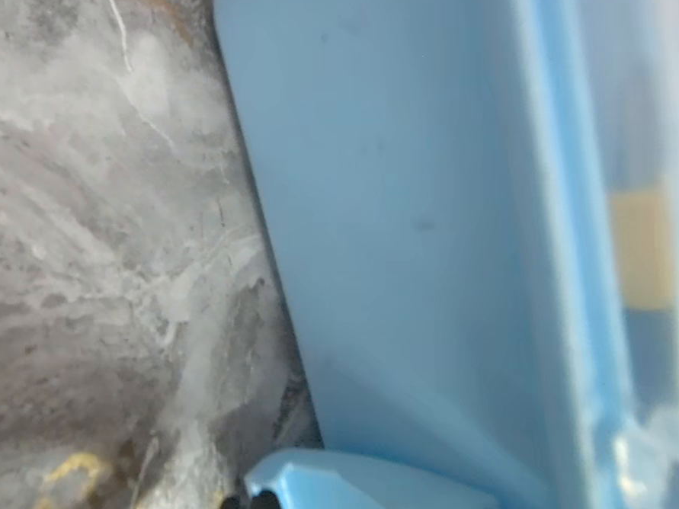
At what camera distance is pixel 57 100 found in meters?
0.088

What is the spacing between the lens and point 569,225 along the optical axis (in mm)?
67

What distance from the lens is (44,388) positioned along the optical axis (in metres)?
0.088

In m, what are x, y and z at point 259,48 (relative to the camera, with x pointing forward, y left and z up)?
(0.101, 0.017, 0.039)

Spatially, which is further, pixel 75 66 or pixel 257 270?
pixel 257 270

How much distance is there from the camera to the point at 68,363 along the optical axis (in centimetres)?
9.1

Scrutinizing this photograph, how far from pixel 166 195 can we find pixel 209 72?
0.094ft

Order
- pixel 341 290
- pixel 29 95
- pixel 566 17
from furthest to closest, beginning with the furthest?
pixel 341 290
pixel 29 95
pixel 566 17

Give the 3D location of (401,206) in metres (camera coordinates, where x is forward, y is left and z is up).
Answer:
(0.089, -0.010, 0.008)

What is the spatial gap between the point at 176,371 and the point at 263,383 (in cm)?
2.4

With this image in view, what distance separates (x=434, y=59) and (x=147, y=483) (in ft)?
0.304

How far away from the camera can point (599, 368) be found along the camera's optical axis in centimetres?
6.9

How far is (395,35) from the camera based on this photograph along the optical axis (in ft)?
0.257

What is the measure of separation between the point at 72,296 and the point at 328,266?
5.2 cm

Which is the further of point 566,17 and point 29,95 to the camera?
point 29,95

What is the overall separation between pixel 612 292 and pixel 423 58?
1.47 inches

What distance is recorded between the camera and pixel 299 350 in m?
0.131

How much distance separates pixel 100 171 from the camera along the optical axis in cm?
9.4

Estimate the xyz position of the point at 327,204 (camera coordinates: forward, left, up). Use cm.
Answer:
(10.3, 0.3, 0.9)

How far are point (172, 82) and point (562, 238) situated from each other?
7.9 cm

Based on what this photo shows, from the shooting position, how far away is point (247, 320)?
0.392 feet

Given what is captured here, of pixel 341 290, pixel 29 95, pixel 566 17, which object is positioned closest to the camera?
pixel 566 17

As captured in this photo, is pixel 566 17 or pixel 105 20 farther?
pixel 105 20
